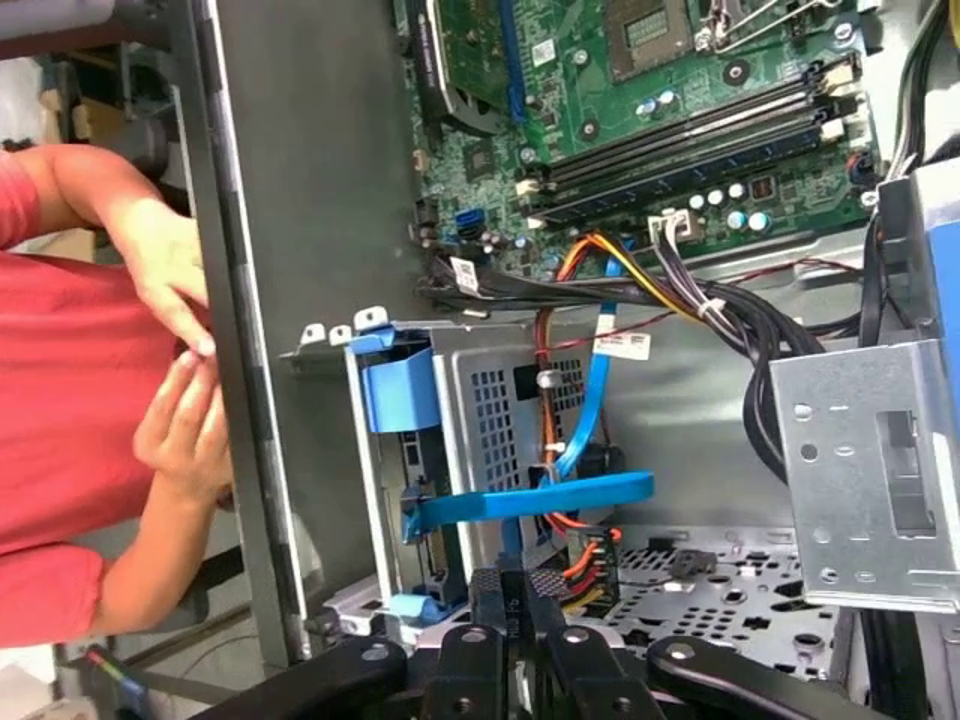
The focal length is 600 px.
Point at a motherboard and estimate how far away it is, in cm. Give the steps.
Position in the image: (572, 119)
Endpoints: (414, 139), (873, 139)
Span in pixels = 873 − 414 = 459 px
Real span ≈ 25.6 cm
Depth = focal length × real span ÷ span in pixels = 600 × 25.6 ÷ 459 = 33.5 cm
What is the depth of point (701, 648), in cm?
10.7
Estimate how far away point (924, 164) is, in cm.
24.2
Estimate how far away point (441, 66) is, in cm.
29.0
